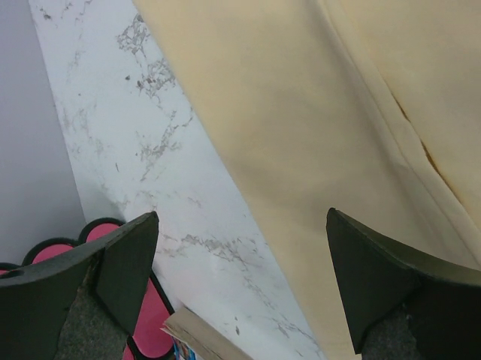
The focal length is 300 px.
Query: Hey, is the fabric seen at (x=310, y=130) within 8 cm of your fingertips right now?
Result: Yep
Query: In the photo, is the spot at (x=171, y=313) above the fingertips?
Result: Nope
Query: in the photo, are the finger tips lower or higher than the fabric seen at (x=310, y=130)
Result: Lower
